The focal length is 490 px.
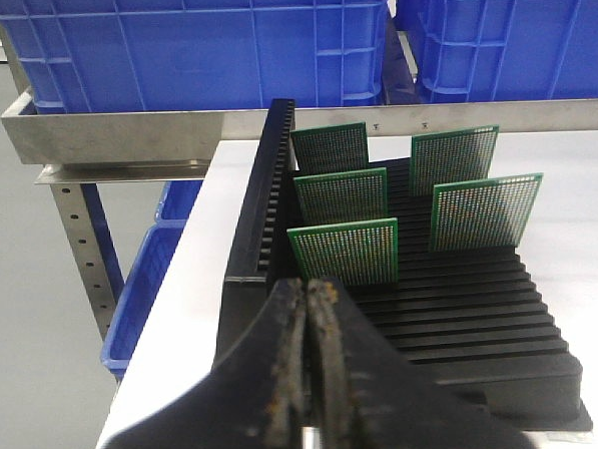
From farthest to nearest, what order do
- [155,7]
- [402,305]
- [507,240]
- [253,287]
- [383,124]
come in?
[383,124] → [155,7] → [507,240] → [402,305] → [253,287]

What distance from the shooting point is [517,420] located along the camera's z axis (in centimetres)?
26.9

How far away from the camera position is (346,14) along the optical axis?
497 mm

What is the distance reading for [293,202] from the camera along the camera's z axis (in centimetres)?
33.8

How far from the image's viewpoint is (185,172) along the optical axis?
62.1 centimetres

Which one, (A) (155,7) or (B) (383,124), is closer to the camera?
(A) (155,7)

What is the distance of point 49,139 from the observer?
0.595 m

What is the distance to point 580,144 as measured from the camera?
53.8cm

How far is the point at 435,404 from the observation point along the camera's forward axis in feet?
0.223

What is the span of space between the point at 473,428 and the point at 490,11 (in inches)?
20.76

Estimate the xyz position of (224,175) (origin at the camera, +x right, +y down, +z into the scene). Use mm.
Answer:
(-78, -51, 515)

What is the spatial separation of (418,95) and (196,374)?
1.381 ft

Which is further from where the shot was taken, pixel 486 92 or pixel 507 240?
pixel 486 92

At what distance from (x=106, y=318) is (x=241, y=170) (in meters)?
0.572

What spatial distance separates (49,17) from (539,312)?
52.2 centimetres

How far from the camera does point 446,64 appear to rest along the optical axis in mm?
541

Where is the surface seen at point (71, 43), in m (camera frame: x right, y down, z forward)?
(-0.244, -0.194, 0.525)

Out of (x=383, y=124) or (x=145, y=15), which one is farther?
(x=383, y=124)

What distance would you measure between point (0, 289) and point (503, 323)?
162.1 centimetres

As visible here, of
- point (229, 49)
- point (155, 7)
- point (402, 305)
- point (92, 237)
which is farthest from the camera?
point (92, 237)

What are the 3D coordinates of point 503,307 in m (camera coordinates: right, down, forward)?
(0.122, 0.049, 0.297)

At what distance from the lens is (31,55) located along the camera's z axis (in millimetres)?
535
